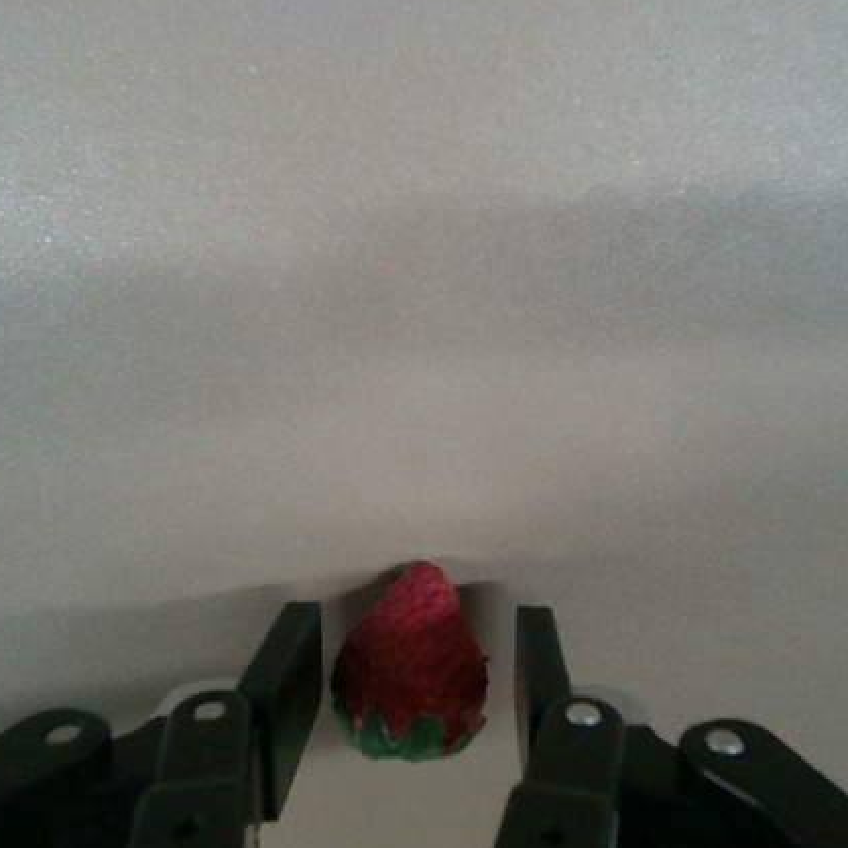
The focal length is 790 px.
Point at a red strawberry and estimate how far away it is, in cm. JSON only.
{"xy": [411, 665], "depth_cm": 14.4}
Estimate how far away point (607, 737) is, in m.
0.11
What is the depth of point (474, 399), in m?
0.16
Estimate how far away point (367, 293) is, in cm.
15.3
